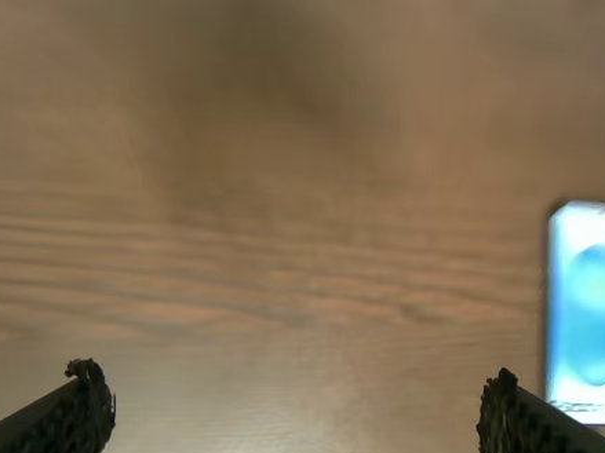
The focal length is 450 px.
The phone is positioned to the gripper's right.
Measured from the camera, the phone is 34.9 centimetres away.
